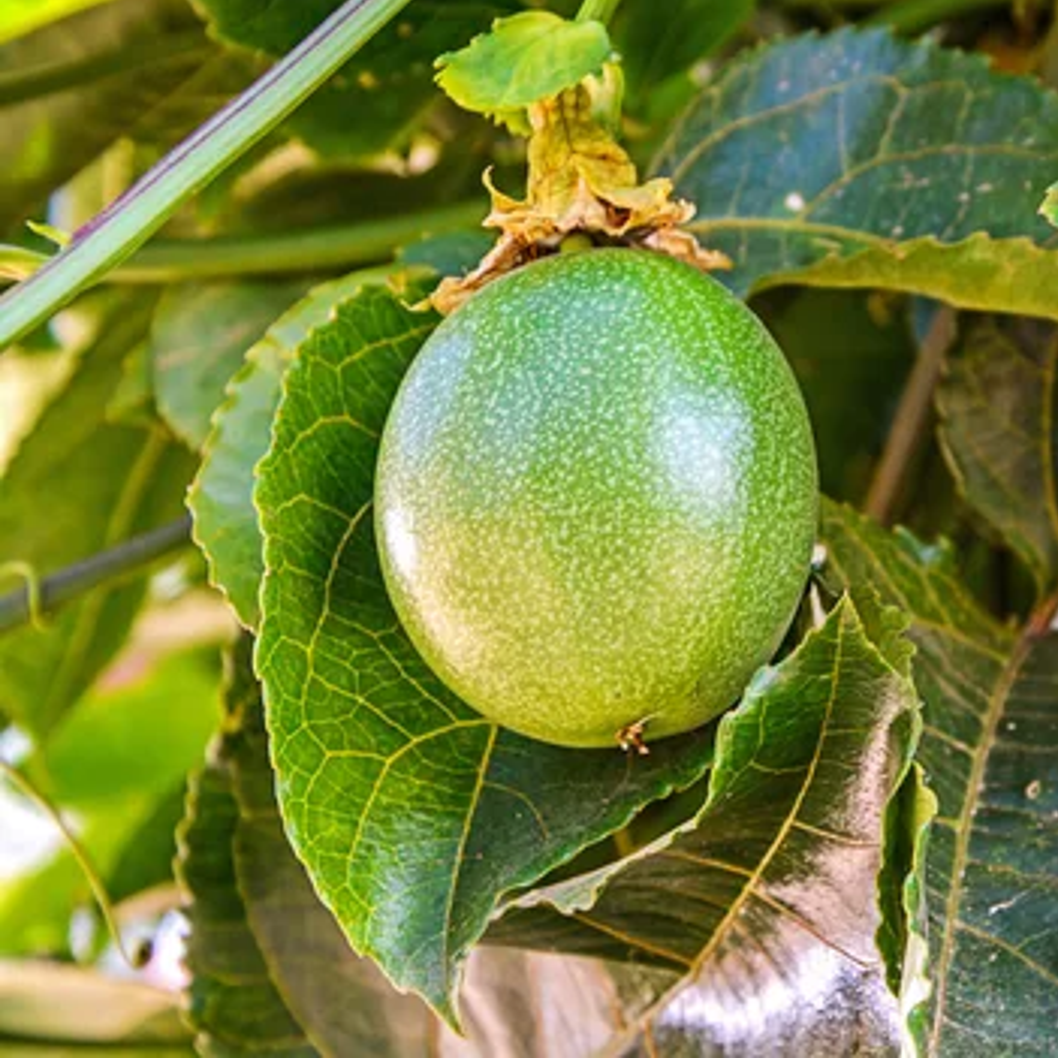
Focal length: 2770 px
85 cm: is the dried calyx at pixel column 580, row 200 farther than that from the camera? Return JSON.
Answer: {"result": false}
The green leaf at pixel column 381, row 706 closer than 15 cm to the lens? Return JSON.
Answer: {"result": false}
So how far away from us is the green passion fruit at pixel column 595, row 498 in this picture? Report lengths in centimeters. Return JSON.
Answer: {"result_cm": 34.1}
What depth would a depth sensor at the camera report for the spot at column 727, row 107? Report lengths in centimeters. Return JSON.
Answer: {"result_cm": 44.1}
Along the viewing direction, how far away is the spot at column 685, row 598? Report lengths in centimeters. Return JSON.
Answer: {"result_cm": 34.2}
